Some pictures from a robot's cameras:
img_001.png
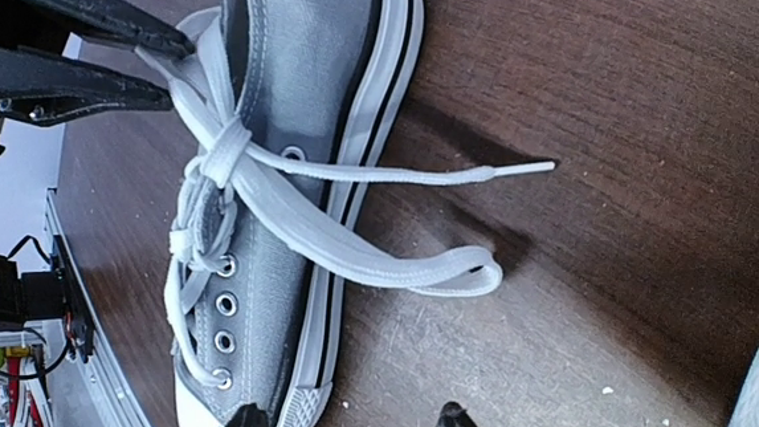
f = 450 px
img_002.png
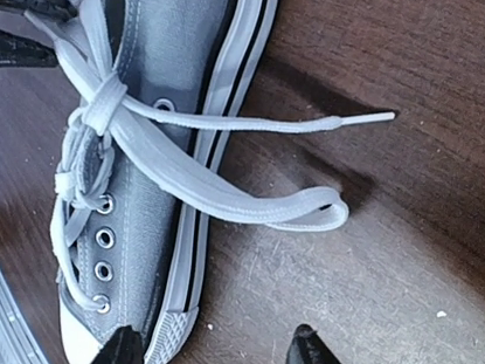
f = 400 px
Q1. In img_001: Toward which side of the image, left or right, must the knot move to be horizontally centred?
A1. Right.

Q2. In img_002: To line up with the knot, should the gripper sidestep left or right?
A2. Left.

